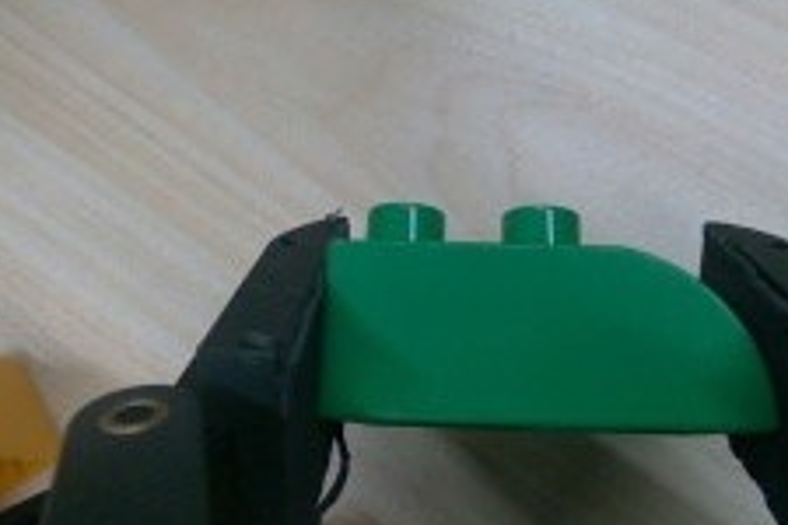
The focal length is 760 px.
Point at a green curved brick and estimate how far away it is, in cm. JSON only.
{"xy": [537, 330], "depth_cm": 7.9}
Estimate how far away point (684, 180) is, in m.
0.135
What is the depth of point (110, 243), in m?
0.138
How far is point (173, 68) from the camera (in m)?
0.148
